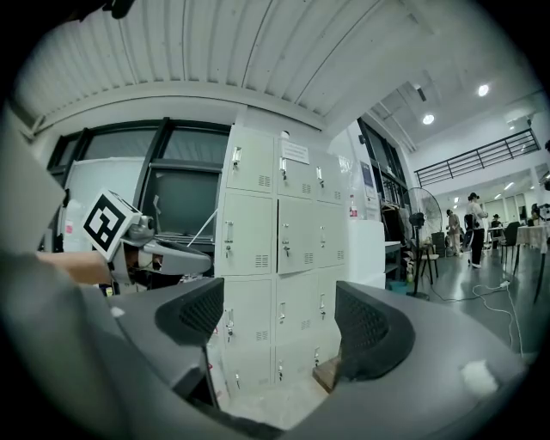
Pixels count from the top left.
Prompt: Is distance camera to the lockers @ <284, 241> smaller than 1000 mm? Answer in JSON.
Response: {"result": true}

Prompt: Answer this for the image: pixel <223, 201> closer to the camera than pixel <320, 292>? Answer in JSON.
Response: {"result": true}

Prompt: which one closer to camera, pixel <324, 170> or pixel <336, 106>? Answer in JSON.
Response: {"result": "pixel <324, 170>"}

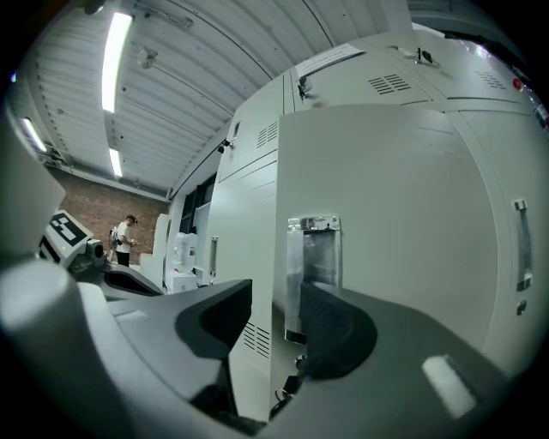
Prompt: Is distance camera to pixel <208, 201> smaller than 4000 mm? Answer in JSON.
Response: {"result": true}

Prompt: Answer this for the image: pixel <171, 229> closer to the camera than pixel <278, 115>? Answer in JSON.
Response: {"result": false}

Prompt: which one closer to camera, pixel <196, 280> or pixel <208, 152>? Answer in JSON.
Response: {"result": "pixel <196, 280>"}

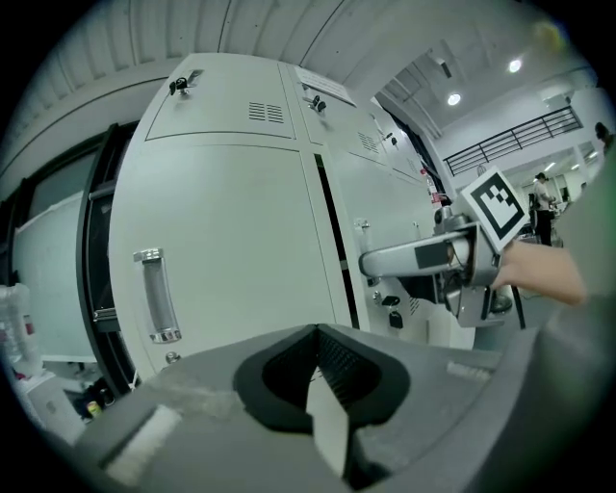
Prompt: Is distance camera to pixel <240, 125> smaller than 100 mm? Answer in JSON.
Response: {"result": false}

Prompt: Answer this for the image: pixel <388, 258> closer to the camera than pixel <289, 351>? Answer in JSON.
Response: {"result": false}

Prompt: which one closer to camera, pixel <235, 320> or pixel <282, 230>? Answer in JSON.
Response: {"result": "pixel <235, 320>"}

